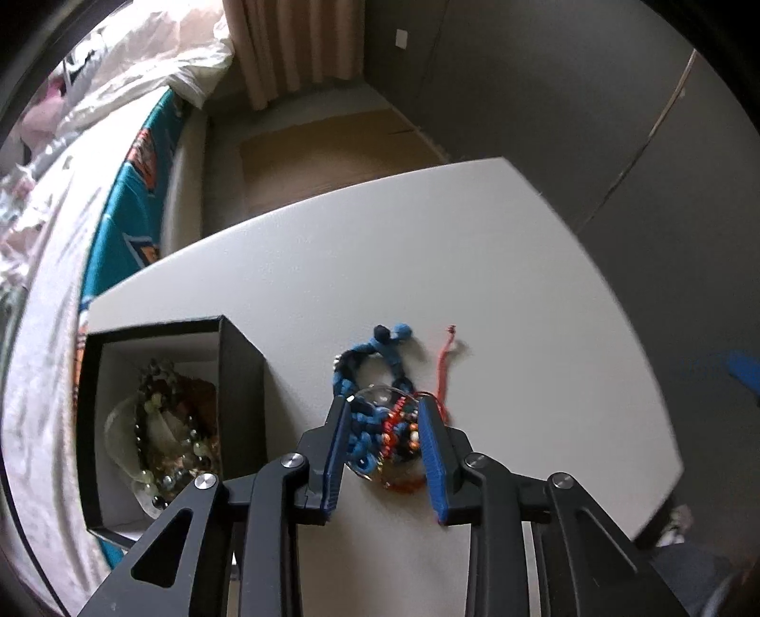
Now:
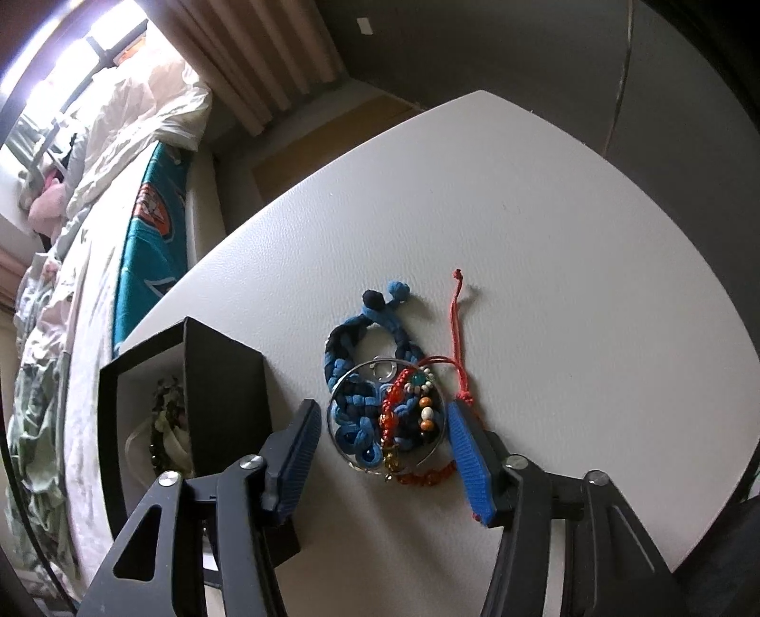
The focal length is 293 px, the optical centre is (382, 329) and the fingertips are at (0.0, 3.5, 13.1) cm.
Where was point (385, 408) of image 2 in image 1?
[387, 428]
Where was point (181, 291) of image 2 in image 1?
[178, 267]
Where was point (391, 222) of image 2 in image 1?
[400, 267]
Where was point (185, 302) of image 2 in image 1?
[182, 280]
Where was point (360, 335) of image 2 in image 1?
[362, 361]
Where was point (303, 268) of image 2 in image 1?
[312, 285]
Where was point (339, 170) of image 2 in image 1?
[358, 199]
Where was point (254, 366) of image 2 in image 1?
[258, 367]
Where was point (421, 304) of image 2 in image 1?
[417, 347]
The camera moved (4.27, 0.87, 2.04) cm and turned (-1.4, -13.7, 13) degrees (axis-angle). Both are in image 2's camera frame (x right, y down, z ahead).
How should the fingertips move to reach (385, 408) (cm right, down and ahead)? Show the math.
In image 1: (387, 428)
Lens distortion: small
With the camera's turn undone = (387, 428) rotated by (1.4, 13.7, -13) degrees = (480, 412)
Parallax in x = 480 - 385 = 95 px
Pixels from centre = 480 - 382 = 98 px
Depth = (focal length × move right - pixels from centre × move ahead) / parallax = (293 × 4.27 - 98 × 2.04) / 95 = (1251.11 - 199.92) / 95 = 1051.19 / 95 = 11.1 cm
Right of the camera = (x - centre x) × depth / focal length = (385 - 382) × 11.1 / 293 = 0.1 cm
Down from the camera = (y - centre y) × depth / focal length = (408 - 329) × 11.1 / 293 = 3.0 cm
From the fingertips = (right, down, depth) - fingertips = (0.1, 3.0, 11.1) - (0.0, 3.5, 13.1) = (0.1, -0.5, -2.0) cm
Would the fingertips close on that exact spot? yes
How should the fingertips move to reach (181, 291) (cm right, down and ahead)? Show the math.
In image 1: (178, 267)
Lens distortion: significant, but it mostly cancels in the depth
With the camera's turn undone = (178, 267) rotated by (1.4, 13.7, -13) degrees = (260, 302)
Parallax in x = 260 - 181 = 79 px
Pixels from centre = 260 - 382 = -122 px
Depth = (focal length × move right - pixels from centre × move ahead) / parallax = (293 × 4.27 - (-122) × 2.04) / 79 = (1251.11 - (-248.88)) / 79 = 1499.99 / 79 = 19.0 cm
Right of the camera ≈ -15.9 cm
Down from the camera ≈ -3.0 cm
From the fingertips = (right, down, depth) - fingertips = (-15.9, -3.0, 19.0) - (0.0, 3.5, 13.1) = (-15.9, -6.5, 5.9) cm
Would the fingertips close on that exact spot? no
